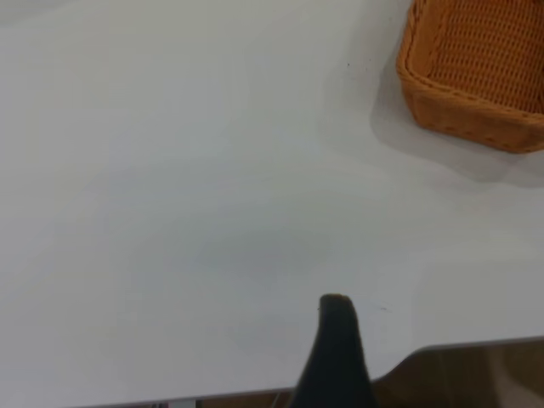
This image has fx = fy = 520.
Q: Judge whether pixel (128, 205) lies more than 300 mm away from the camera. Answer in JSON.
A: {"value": true}
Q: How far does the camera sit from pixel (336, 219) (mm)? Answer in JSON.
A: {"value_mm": 527}
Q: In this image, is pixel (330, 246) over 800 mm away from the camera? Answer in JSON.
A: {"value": false}
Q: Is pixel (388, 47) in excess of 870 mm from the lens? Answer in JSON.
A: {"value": false}
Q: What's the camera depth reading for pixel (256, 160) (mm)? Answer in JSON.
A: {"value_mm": 558}
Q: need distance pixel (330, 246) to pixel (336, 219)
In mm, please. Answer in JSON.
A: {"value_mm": 30}
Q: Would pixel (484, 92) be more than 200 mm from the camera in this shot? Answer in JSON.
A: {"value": true}
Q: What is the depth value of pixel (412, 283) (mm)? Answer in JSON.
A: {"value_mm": 497}
